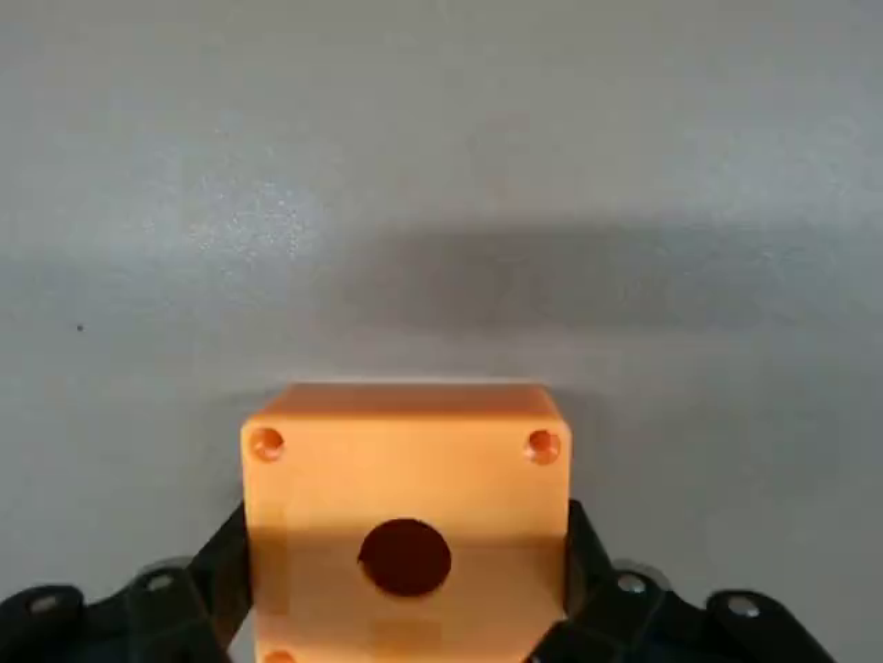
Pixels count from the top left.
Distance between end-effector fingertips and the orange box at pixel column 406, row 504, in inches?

Estimated at 1.4 inches.

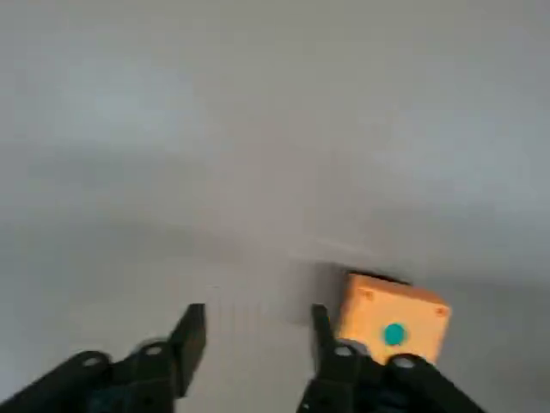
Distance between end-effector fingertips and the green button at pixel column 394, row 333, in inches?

Estimated at 7.9 inches.

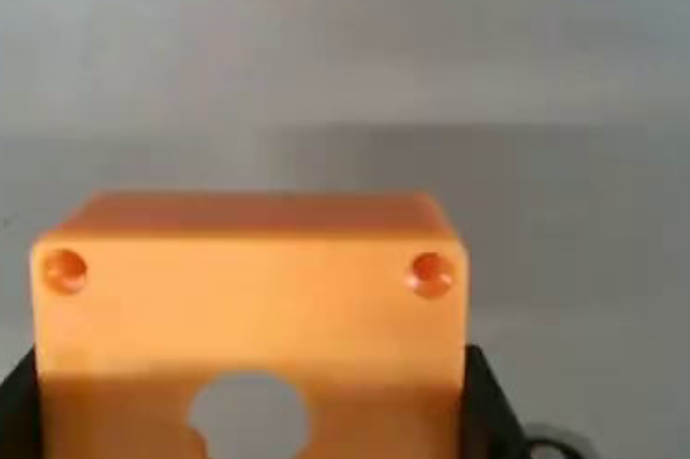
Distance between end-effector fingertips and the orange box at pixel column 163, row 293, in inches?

Estimated at 1.7 inches.

